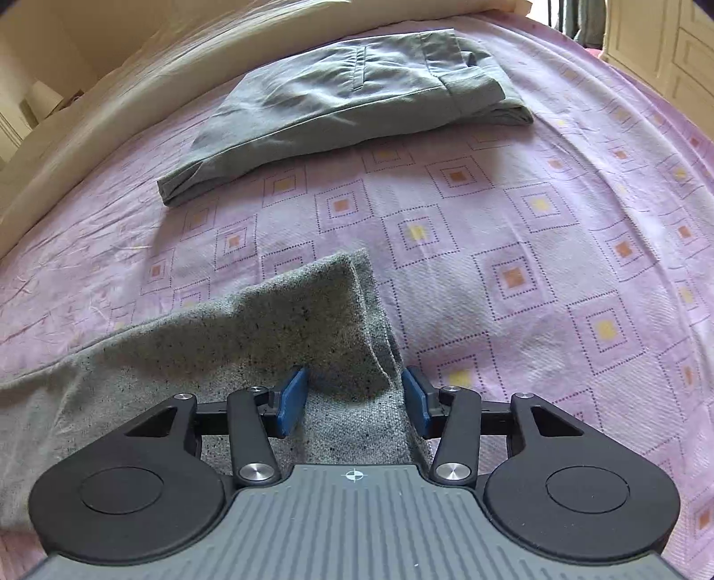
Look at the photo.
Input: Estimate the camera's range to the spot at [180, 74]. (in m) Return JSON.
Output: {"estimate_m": 0.407}
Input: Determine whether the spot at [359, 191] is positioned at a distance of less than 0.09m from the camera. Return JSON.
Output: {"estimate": false}
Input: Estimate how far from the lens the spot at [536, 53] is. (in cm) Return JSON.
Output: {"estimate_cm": 27.4}
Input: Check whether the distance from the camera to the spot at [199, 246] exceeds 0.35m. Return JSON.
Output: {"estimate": false}
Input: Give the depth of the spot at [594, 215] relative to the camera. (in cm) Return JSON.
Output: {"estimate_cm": 16.3}
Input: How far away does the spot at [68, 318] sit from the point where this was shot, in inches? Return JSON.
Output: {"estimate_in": 10.3}
